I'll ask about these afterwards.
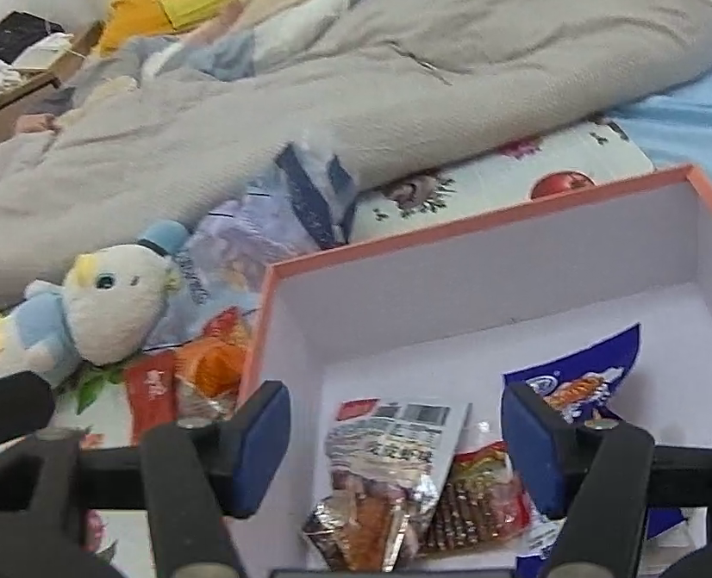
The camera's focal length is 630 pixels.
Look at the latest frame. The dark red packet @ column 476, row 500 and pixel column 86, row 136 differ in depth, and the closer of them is the dark red packet @ column 476, row 500.
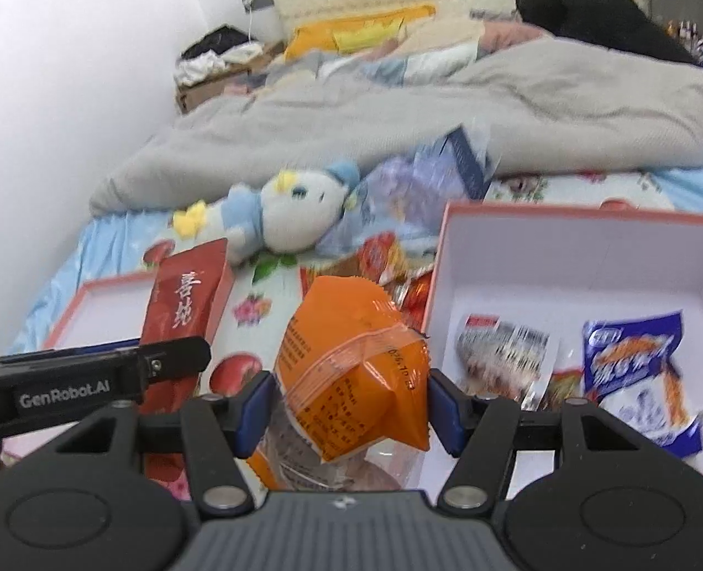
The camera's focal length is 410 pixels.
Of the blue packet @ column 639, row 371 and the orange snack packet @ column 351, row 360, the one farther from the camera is the blue packet.
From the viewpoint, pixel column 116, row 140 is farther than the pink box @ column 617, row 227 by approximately 1.024 m.
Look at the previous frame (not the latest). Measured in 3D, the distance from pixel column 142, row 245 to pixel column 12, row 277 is 0.247 m.
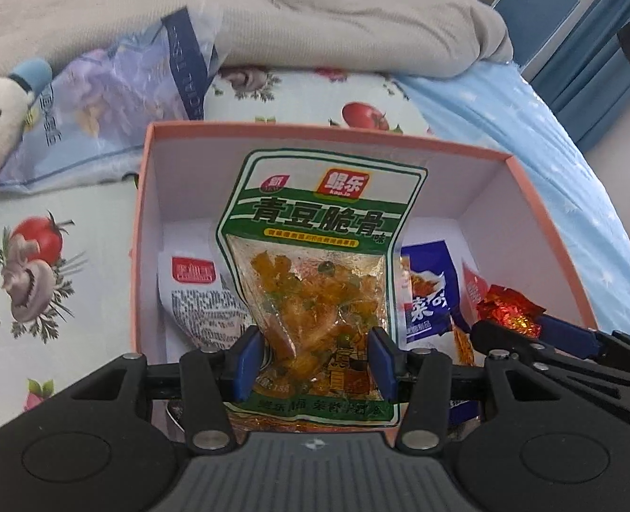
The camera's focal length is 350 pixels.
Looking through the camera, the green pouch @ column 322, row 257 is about 0.162 m away.
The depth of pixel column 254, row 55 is 0.415 m.
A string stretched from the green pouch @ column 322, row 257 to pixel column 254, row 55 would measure 0.376 m.
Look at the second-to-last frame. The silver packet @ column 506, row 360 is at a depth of 0.359 m.
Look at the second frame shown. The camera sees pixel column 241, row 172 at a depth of 0.697 m.
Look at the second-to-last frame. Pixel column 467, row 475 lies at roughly 0.063 m from the camera.
